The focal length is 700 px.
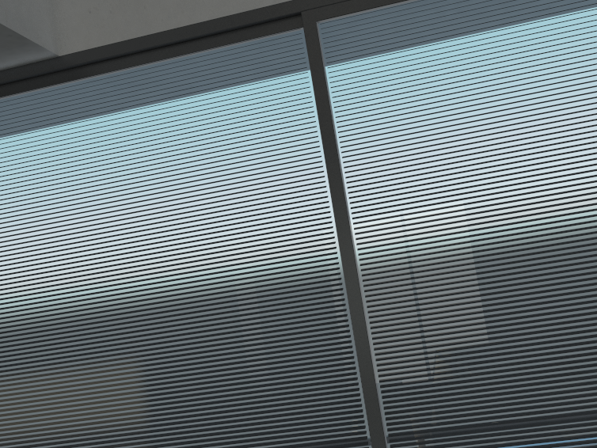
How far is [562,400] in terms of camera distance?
7.56 ft

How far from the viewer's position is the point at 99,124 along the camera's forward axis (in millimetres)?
2735

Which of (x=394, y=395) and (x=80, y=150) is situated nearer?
(x=394, y=395)

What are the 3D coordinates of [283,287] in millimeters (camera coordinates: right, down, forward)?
(-52, 228, 2514)

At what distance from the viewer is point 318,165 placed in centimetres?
255

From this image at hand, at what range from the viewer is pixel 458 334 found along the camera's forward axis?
2386 mm

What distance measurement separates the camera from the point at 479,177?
240cm

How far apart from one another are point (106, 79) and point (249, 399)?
1.34m

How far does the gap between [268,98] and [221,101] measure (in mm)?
184

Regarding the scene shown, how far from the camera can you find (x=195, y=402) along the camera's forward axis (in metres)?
2.58

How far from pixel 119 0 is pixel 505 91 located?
4.90 feet

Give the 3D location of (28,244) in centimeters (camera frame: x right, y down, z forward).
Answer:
(-107, 8, 276)

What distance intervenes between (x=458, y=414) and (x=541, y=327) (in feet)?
1.32

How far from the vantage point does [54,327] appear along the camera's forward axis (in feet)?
8.92

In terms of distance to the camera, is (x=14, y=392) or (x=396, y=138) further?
(x=14, y=392)

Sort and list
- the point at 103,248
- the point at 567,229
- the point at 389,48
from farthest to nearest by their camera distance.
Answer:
1. the point at 103,248
2. the point at 389,48
3. the point at 567,229

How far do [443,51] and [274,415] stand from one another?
142 centimetres

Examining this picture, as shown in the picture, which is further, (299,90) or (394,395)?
(299,90)

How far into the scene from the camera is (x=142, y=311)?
8.69 feet

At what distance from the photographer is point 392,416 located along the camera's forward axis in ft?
7.91

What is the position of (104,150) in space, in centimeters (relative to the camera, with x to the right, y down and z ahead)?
(-75, -28, 272)

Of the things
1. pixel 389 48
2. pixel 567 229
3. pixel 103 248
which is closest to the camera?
pixel 567 229

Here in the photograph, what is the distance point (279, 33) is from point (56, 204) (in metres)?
1.09
